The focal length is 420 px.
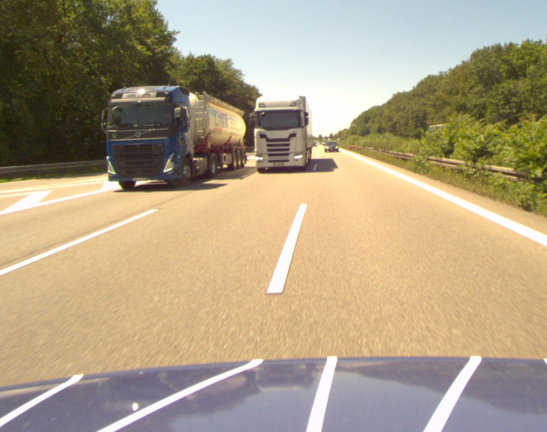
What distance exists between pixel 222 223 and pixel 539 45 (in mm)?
84412

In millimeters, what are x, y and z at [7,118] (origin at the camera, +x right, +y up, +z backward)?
(-16589, 6433, -29059)

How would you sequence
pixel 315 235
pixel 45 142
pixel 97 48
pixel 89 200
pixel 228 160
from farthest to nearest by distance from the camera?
pixel 45 142, pixel 97 48, pixel 228 160, pixel 89 200, pixel 315 235

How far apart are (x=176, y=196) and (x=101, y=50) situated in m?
24.5

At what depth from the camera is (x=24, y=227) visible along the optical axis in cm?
1011

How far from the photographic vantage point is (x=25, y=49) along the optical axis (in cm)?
2819

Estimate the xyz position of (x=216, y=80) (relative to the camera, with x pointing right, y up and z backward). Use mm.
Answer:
(-8878, 22101, -68380)

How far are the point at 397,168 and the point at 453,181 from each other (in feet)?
29.3

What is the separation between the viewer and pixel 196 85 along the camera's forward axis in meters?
68.2

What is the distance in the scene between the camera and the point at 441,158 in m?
15.8

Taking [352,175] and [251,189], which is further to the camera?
[352,175]

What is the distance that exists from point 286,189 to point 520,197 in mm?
7546

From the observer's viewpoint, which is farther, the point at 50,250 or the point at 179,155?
the point at 179,155

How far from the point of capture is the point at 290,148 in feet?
67.7

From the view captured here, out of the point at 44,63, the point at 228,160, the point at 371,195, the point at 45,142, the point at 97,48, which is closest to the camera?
the point at 371,195

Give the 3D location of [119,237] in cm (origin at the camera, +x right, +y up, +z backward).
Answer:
(-271, -33, -842)

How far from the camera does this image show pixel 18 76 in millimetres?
29254

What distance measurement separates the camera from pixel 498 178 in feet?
33.7

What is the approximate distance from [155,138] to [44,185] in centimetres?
973

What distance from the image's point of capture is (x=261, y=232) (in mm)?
8095

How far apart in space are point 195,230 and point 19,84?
1144 inches

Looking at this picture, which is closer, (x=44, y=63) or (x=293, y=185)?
(x=293, y=185)

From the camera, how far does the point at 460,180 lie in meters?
13.2
